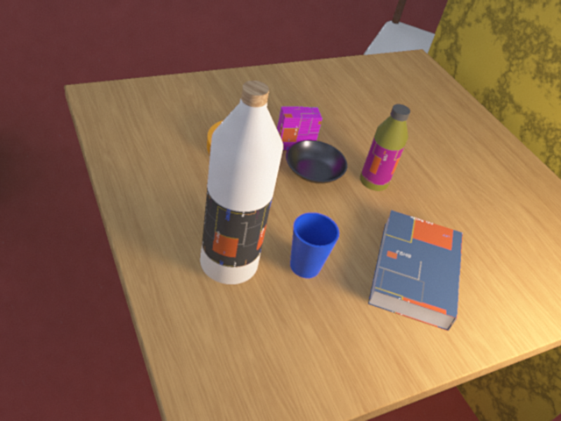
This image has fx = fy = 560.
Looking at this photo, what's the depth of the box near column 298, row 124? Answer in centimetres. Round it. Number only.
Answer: 102
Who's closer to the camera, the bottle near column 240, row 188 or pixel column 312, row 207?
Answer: bottle near column 240, row 188
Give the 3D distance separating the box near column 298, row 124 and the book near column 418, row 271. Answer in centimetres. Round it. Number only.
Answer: 35
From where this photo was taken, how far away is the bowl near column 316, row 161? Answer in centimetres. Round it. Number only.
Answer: 104
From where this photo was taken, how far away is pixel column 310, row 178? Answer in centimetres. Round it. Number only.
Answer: 101
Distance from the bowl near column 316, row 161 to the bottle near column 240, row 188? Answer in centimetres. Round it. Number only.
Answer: 38
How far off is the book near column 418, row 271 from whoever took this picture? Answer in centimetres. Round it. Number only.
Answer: 85
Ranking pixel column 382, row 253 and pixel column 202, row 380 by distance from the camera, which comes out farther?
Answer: pixel column 382, row 253
